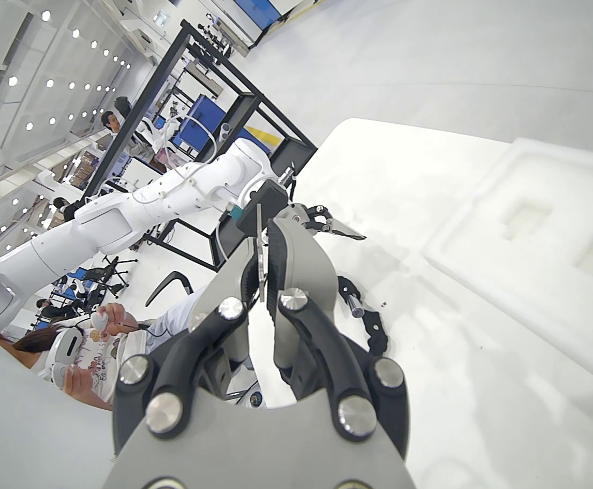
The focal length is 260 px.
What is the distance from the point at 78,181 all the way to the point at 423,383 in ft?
22.152

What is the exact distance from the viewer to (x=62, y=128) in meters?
4.705

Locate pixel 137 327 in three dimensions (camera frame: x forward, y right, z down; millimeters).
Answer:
(1032, -690, 361)

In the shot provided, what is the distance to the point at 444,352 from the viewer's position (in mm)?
340

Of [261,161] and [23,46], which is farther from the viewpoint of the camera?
[23,46]

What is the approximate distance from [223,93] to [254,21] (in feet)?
7.053

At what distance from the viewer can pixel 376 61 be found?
192.5 centimetres

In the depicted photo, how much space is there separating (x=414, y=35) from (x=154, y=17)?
6248 mm

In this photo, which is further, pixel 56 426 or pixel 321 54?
pixel 321 54

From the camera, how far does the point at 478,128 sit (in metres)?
1.114

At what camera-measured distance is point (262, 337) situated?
568mm

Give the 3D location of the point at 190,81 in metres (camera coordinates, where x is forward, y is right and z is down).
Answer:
(3.852, -1.748, -2.693)

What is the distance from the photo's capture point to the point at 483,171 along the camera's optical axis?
407 mm

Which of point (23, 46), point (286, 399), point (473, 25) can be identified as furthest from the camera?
point (23, 46)

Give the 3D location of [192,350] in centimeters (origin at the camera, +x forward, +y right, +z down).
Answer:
(6.9, -3.0, 3.0)

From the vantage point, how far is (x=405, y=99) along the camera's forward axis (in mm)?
1513

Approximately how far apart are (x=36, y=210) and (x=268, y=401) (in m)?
6.729

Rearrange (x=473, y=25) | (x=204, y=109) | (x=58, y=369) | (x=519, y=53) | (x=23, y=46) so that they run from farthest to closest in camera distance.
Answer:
(x=23, y=46)
(x=204, y=109)
(x=473, y=25)
(x=519, y=53)
(x=58, y=369)

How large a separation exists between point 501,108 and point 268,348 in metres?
1.346

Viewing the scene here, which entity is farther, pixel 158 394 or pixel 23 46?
pixel 23 46

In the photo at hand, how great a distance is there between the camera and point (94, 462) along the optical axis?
1.058ft

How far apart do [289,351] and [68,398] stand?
513mm

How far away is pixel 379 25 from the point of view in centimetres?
214.8
